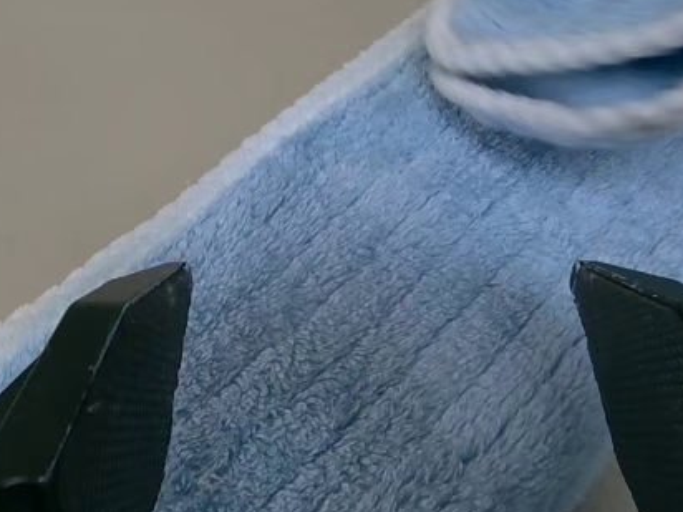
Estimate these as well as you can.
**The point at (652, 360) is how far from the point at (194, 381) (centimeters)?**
7.5 cm.

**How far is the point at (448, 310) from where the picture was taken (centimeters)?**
12.8 cm.

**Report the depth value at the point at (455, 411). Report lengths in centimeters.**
11.5 cm.

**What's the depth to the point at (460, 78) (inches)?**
6.2 in.

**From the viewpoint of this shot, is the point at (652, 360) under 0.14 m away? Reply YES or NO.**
YES.

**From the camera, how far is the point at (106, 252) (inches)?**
5.5 in.

